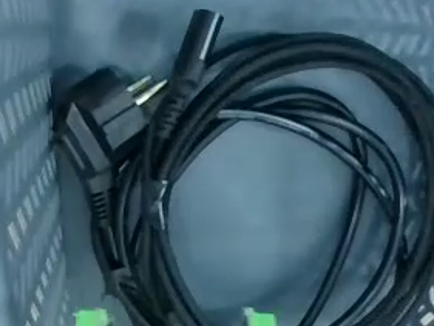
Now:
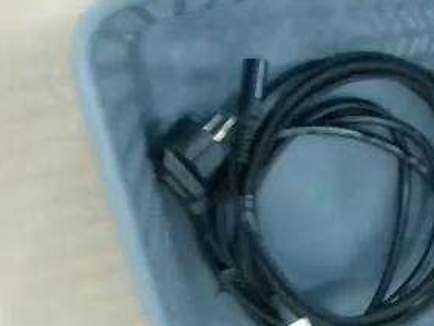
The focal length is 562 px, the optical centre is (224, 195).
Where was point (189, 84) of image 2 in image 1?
[121, 33]
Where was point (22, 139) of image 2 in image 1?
out of view
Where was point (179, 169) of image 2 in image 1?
[83, 131]
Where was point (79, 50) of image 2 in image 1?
out of view
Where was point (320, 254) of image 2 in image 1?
[239, 270]
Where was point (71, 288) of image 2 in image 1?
out of view
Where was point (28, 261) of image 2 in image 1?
out of view
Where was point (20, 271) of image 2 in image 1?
out of view
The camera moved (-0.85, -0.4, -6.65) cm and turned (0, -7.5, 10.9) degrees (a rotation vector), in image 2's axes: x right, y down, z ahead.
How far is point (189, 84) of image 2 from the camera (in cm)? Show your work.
In image 1: (121, 33)
Lens distortion: too large to triangulate
Depth by eye ≈ 31.8 cm
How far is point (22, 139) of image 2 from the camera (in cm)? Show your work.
In image 1: out of view, so can't triangulate
Depth by eye ≈ 32.1 cm
